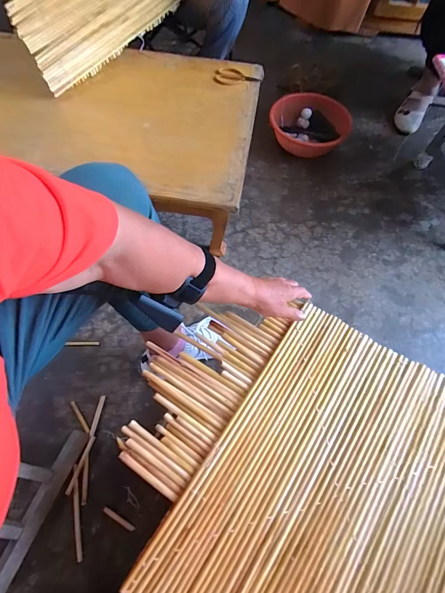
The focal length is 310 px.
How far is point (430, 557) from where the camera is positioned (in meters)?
0.386

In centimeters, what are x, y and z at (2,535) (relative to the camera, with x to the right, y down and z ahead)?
(-40.1, 43.6, 56.3)

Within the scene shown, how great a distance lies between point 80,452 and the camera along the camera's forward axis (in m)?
0.653

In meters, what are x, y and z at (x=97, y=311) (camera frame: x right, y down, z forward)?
(-0.327, 0.039, 0.809)

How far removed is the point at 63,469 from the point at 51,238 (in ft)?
1.992

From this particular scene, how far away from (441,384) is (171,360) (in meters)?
0.432

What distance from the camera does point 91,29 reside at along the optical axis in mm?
773

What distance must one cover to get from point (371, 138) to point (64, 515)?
1448 mm

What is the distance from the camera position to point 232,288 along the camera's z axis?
413 millimetres

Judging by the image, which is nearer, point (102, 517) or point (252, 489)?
point (252, 489)

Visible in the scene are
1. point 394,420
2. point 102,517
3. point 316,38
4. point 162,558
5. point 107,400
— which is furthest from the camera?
point 316,38

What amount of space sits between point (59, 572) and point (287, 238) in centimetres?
93.2

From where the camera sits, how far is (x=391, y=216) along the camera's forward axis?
981 millimetres

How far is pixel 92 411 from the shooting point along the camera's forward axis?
2.294 ft

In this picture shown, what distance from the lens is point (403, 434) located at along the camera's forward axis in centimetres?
45.6

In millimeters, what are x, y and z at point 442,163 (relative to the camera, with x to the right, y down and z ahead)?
(784, -476, 1100)

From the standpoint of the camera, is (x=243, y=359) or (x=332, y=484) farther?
(x=243, y=359)

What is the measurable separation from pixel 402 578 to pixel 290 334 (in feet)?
1.087

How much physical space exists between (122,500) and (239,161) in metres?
0.766

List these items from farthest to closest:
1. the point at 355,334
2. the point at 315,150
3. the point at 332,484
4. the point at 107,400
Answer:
the point at 315,150 → the point at 107,400 → the point at 355,334 → the point at 332,484

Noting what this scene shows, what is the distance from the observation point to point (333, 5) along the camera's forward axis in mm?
1407

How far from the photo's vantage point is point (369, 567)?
38.1cm

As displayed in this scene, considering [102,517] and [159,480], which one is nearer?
[159,480]
